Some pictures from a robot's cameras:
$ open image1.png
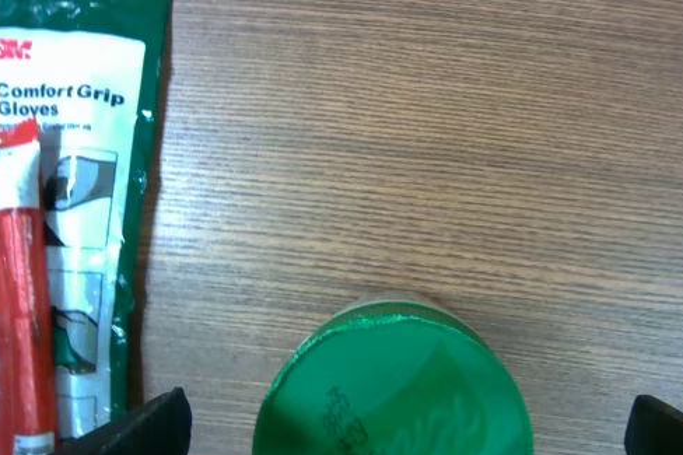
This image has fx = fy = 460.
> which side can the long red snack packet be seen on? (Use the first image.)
left
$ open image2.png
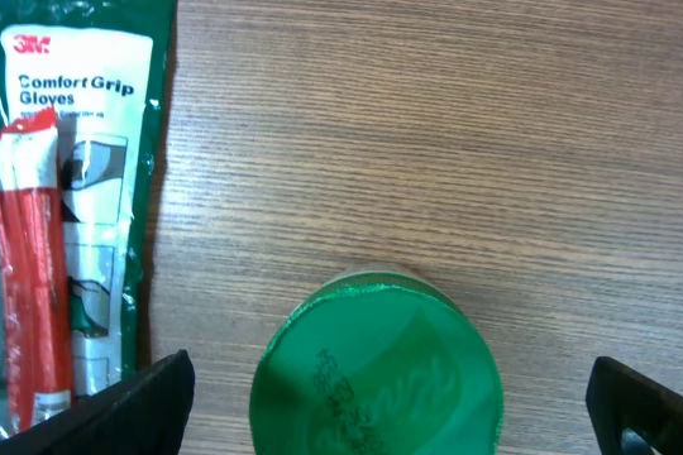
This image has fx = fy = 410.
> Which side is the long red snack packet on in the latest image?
left
